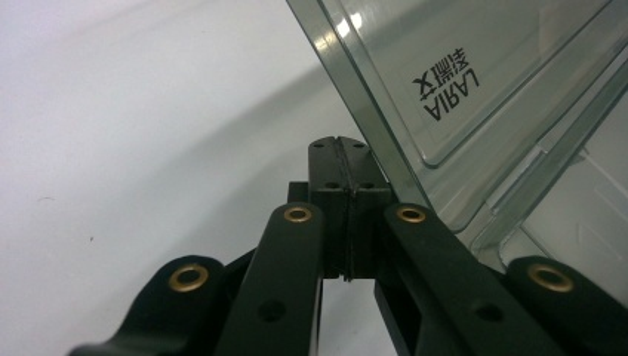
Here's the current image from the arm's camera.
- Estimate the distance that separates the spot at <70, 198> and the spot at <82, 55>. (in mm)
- 66 mm.
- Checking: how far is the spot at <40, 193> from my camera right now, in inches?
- 4.4 in.
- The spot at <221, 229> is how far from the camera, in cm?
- 11.8 cm.
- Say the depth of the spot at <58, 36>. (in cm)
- 14.0 cm.
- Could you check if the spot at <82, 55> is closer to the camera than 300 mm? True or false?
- True.
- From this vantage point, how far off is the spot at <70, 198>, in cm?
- 11.4 cm.
